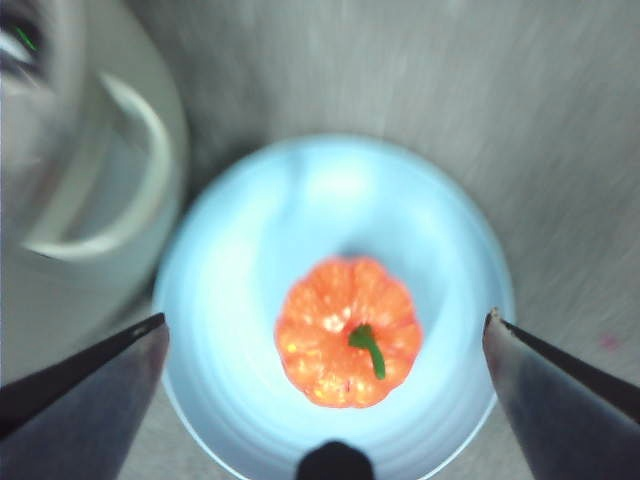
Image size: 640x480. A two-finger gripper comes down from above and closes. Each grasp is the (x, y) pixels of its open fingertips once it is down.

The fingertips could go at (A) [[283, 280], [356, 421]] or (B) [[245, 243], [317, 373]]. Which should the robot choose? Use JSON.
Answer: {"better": "A", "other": "finger_hits_object"}

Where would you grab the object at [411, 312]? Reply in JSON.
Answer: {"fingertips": [[344, 247], [348, 422]]}

